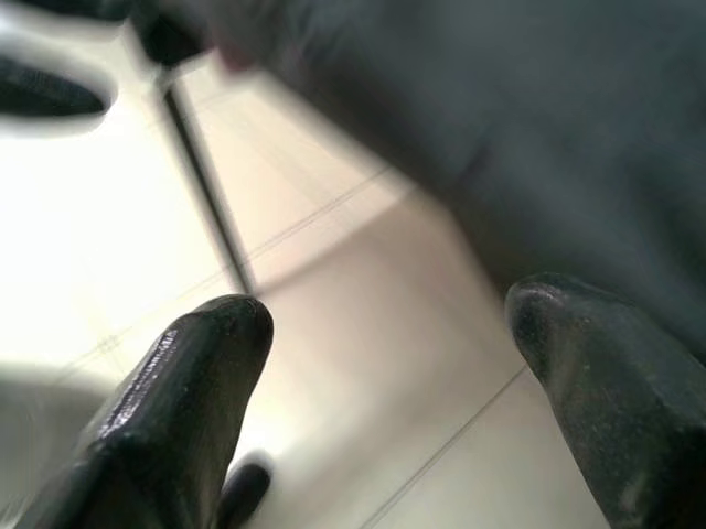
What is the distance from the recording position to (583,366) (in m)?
0.07

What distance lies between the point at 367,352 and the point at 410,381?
0.321ft

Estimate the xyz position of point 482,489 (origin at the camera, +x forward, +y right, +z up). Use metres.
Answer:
(0.750, 0.216, -0.388)

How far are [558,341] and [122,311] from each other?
918mm

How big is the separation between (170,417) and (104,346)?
890 millimetres

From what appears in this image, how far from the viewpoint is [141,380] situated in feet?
0.21

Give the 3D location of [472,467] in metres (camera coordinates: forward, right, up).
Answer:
(0.768, 0.204, -0.360)

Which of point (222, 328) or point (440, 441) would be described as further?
point (440, 441)

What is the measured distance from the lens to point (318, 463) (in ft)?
2.50

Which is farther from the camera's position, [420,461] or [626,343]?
[420,461]

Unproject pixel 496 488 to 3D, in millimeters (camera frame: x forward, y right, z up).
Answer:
(752, 241, -388)

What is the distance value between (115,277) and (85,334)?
129 millimetres

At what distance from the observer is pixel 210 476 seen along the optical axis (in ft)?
0.23

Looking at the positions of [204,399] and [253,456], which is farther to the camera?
[253,456]

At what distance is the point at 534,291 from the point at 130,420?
0.07 m

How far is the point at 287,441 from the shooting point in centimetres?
77.8

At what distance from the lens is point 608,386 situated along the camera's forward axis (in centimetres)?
6.8

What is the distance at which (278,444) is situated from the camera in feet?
2.54

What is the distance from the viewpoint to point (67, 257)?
92.7 centimetres

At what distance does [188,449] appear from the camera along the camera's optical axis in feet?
0.20

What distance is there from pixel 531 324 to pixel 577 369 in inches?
0.68
